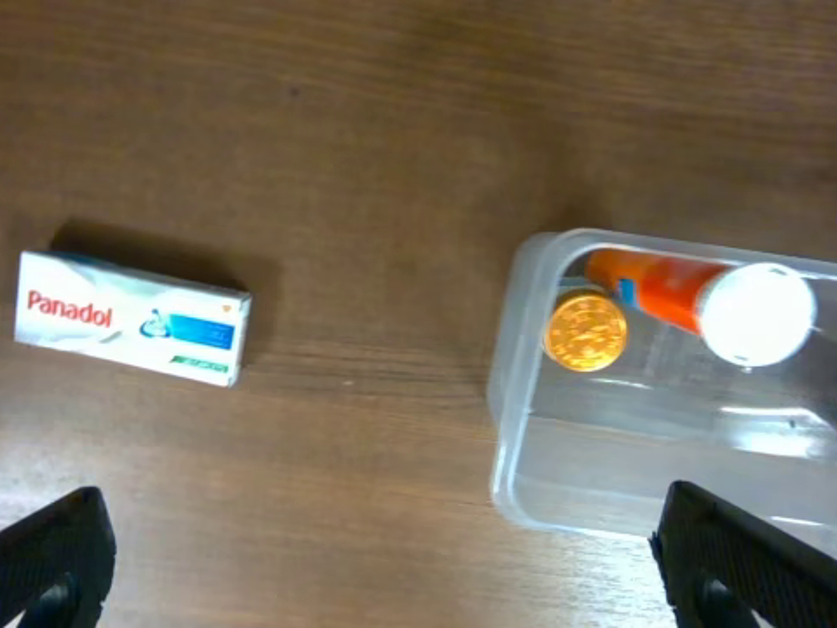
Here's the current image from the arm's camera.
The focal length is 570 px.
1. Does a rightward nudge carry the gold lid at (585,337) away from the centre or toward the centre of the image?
away from the centre
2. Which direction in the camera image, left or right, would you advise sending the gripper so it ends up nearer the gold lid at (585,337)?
right
